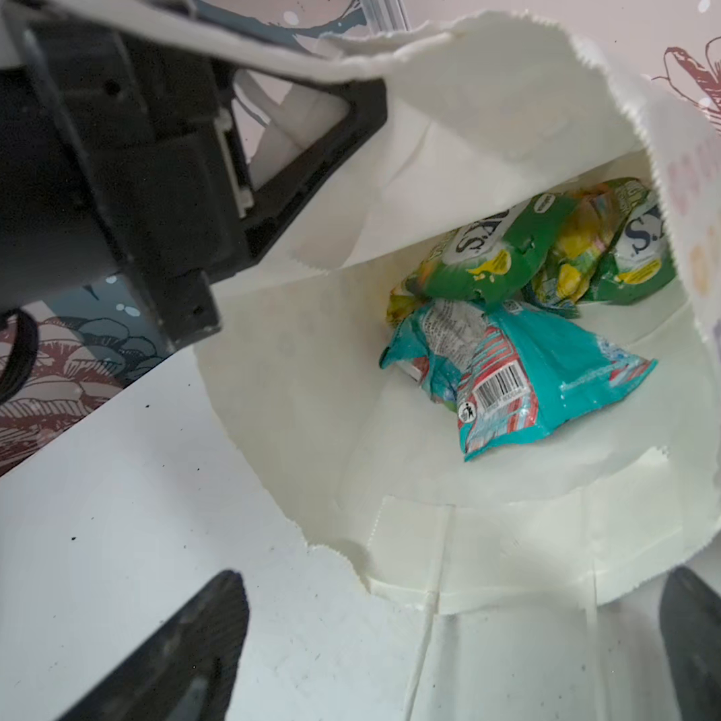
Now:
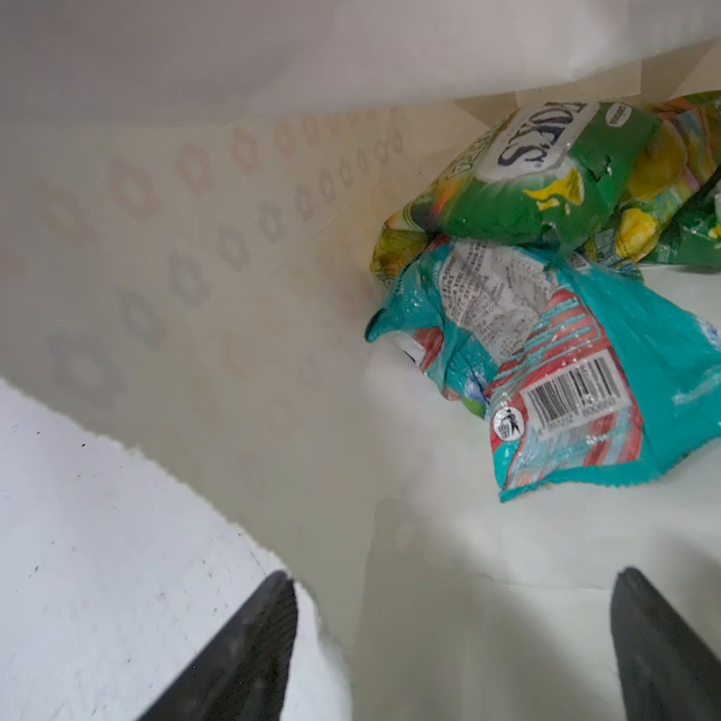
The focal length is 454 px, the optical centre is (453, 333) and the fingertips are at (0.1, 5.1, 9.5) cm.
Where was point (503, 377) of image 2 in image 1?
[463, 383]
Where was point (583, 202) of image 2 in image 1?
[508, 270]
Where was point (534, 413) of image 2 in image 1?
[480, 403]
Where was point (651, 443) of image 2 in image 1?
[543, 414]
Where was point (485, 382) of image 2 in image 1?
[456, 388]
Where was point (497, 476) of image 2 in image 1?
[461, 445]
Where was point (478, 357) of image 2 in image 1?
[453, 373]
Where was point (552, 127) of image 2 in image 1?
[492, 222]
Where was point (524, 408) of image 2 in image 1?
[475, 401]
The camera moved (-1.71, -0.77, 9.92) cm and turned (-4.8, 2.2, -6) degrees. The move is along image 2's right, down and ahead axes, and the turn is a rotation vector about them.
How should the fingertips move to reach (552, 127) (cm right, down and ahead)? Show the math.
Same point in image 1: (492, 222)
Lens distortion: small
With the camera's turn undone = (492, 222) rotated by (4.8, -2.2, 6) degrees = (489, 185)
Shift in x = 489 - 552 = -63 px
Pixels from centre = 489 - 453 = 36 px
Depth = (focal length · move right - pixels from centre · move ahead) / shift = (454 · (-1.71) - 36 · 9.92) / (-63) = (-776.34 - 357.12) / (-63) = -1133.46 / (-63) = 18.0 cm
Right of the camera ≈ 3.9 cm
Down from the camera ≈ -7.6 cm
Offset = (right, down, depth) - fingertips = (3.9, -7.6, 18.0) - (0.1, 5.1, 9.5) = (3.8, -12.7, 8.5) cm
Between the fingers? no
